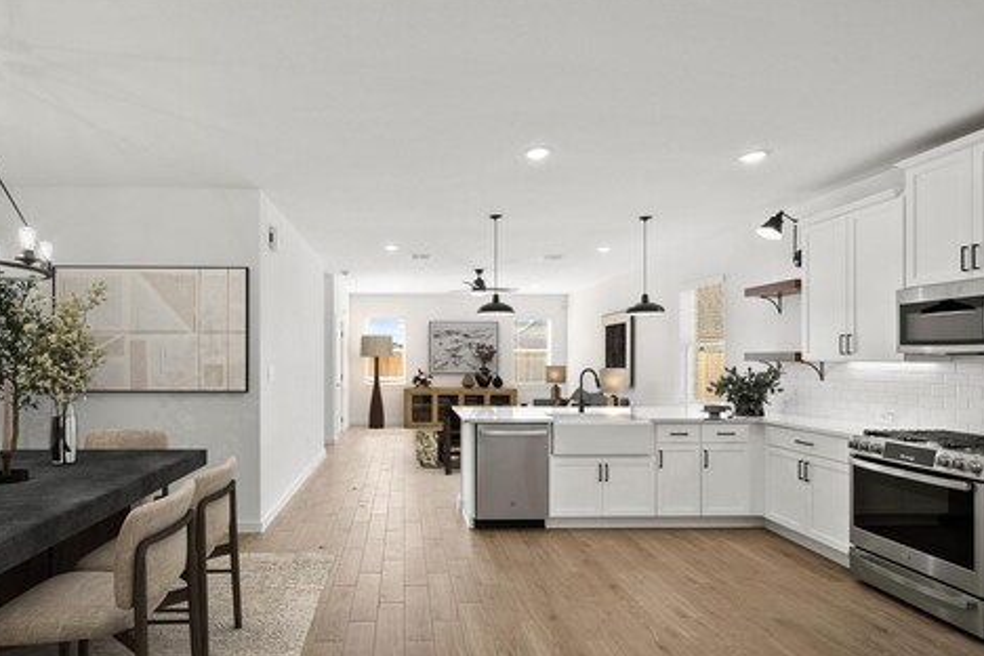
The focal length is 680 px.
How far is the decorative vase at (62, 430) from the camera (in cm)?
324.8
